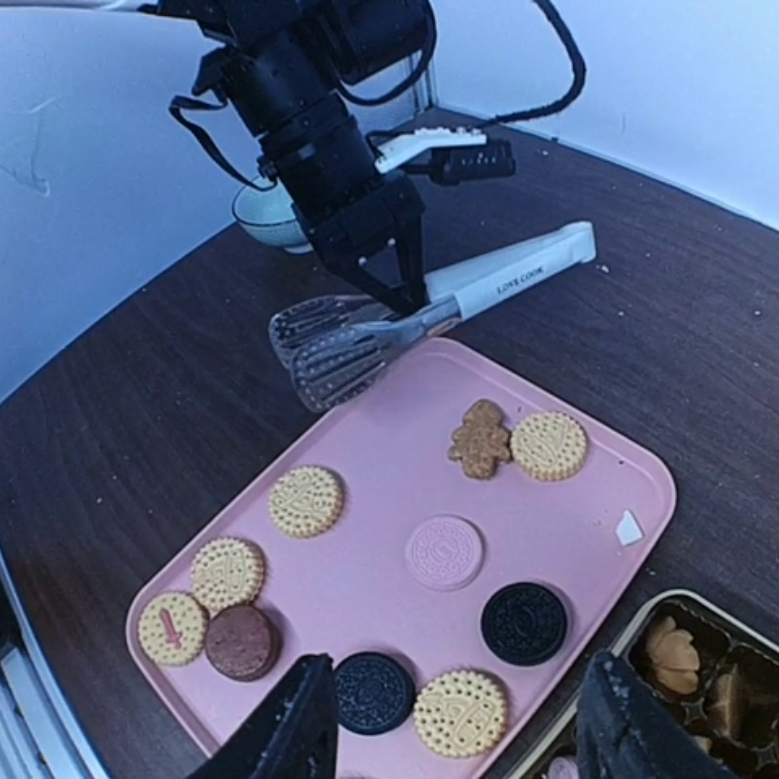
The pink tray at [343, 593] and the tan cookie at [172, 620] differ in distance from the gripper's fingertips, and the closer object is the pink tray.
With the tan cookie at [172, 620] as the reference, the round cookie at [547, 442] lies to the right in the picture.
The side of the image the pink tray at [343, 593] must move toward to reach the brown cookie at [479, 447] is the right.
